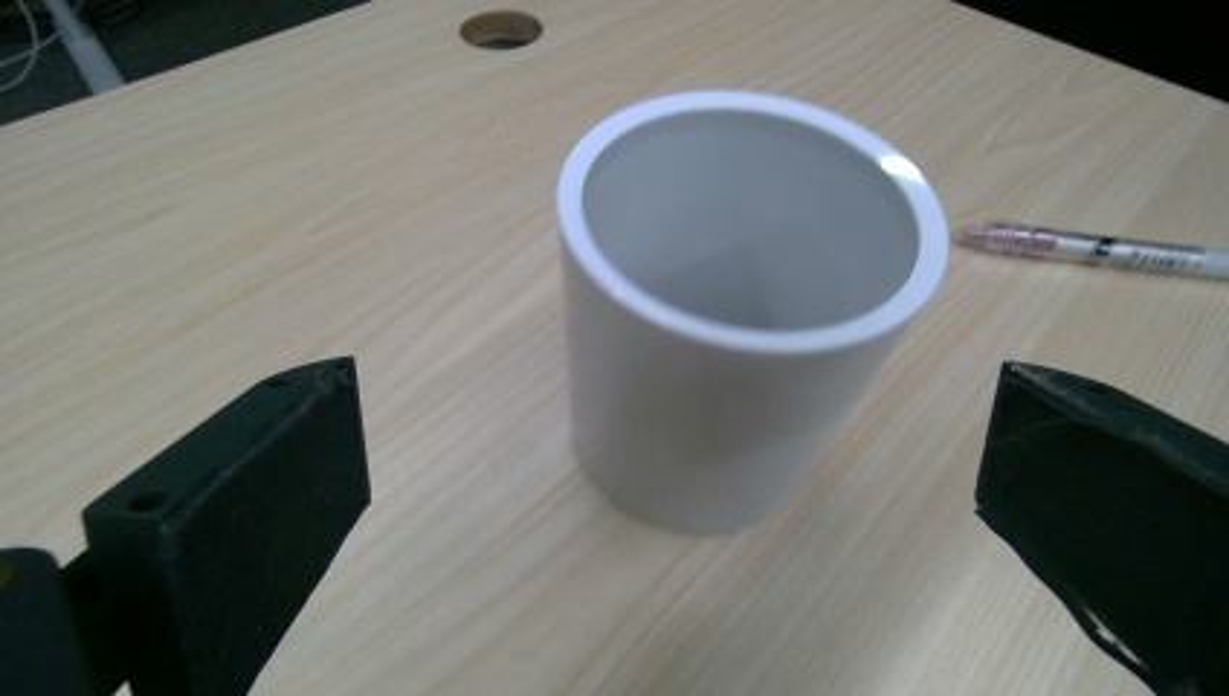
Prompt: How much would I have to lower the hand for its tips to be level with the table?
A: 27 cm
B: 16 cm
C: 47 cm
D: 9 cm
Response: D

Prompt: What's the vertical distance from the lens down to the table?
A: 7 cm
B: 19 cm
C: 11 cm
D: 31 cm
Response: B

